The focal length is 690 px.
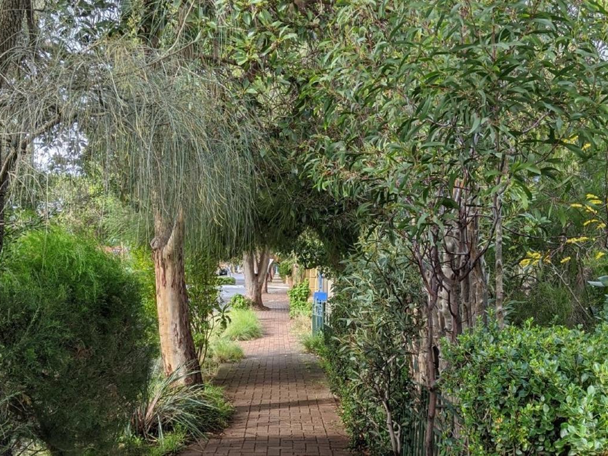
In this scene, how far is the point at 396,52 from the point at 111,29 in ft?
5.82

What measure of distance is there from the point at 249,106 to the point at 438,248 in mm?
2051

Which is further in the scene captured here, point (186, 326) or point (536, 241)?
point (186, 326)

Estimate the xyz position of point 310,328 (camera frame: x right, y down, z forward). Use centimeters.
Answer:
(19, 290, 1989)

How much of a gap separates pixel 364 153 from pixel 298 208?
3649mm

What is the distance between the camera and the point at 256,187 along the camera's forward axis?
5.19 meters

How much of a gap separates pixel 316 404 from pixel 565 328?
7246 mm

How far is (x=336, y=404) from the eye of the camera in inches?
397

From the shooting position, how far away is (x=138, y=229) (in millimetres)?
4975

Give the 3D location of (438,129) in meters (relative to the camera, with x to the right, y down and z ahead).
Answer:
(0.70, -0.51, 3.57)

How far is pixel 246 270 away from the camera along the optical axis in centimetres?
2983

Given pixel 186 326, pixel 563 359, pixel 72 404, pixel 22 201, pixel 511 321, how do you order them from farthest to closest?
pixel 186 326
pixel 511 321
pixel 72 404
pixel 22 201
pixel 563 359

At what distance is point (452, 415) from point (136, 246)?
4.27m

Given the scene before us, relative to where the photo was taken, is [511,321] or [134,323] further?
[511,321]

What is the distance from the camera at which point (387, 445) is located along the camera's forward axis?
6.08 meters

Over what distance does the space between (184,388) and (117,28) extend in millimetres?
5663

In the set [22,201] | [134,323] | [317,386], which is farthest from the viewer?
[317,386]

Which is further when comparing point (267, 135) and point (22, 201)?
point (267, 135)

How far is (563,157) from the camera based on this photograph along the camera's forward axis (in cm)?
683

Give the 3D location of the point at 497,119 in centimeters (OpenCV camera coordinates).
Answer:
(93, -52, 331)

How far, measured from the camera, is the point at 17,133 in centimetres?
320

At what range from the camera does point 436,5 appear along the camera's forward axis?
10.5 feet

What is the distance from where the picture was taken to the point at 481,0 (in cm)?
340
